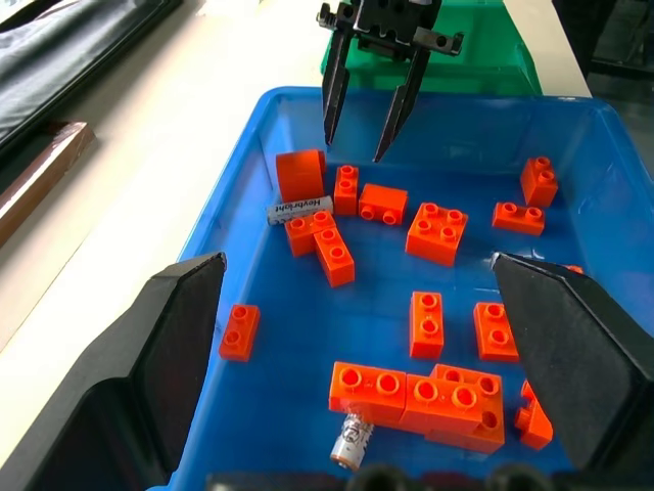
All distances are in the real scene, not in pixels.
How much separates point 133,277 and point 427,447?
0.203 m

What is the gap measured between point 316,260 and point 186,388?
18.6 cm

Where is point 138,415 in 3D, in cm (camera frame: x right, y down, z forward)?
(-3.0, 2.6, 6.2)

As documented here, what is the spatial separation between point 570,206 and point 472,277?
3.67 inches

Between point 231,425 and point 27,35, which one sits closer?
point 231,425

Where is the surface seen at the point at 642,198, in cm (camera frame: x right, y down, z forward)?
(16.3, -2.5, 20.4)

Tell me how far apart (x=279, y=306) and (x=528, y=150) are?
0.207m

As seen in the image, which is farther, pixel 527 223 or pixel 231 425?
pixel 527 223

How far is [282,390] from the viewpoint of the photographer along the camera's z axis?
0.685 feet

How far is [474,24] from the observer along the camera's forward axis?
0.362 m

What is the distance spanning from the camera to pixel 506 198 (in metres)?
0.283

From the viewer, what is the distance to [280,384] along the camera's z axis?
21.1 cm

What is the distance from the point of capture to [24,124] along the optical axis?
0.321 m

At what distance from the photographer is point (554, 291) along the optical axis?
0.078 metres

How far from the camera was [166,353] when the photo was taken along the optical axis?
0.218ft

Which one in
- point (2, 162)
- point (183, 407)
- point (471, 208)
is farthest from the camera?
point (2, 162)

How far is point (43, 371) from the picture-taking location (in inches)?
8.82

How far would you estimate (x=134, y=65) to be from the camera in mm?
441

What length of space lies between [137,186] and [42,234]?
0.245 feet

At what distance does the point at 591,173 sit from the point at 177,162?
0.305 meters

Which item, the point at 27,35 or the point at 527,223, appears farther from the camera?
the point at 27,35

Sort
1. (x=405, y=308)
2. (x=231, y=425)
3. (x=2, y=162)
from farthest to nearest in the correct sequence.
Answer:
(x=2, y=162) → (x=405, y=308) → (x=231, y=425)

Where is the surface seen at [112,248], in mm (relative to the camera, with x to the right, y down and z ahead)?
(-150, 1, 280)
